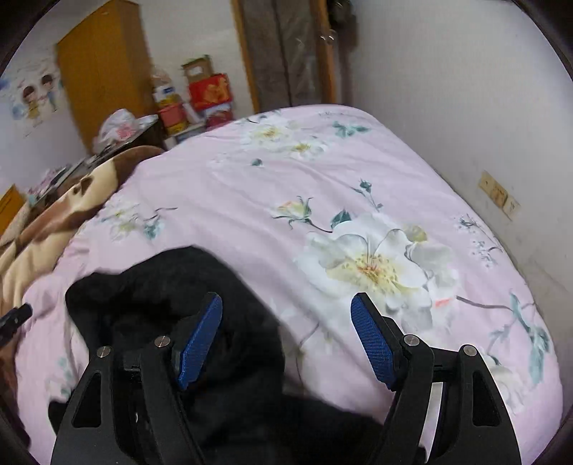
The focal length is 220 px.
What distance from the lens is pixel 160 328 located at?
0.20 meters

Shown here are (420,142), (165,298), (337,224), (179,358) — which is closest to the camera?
(179,358)

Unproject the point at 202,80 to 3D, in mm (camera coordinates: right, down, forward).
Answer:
(-798, -1555, 1605)

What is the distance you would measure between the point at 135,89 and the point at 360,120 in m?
1.89

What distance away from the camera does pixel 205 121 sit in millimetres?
1893

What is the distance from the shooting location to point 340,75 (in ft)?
5.93

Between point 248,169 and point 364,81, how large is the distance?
1.74 metres

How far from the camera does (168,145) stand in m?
1.80

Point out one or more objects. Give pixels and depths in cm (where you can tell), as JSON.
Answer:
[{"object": "black garment", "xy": [171, 292], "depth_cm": 19.9}, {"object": "white wall", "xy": [484, 106]}]

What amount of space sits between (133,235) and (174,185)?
0.594 ft

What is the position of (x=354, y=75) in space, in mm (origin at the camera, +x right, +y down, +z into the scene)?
(656, -1570, 1578)

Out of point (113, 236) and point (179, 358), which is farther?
point (113, 236)

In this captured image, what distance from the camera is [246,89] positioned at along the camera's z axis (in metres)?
1.88

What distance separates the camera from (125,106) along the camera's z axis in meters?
1.28

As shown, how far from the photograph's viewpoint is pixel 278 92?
217.2 cm

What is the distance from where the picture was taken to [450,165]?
89.7 centimetres

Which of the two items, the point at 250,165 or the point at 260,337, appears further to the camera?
the point at 250,165

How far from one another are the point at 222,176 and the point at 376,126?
1.454 feet
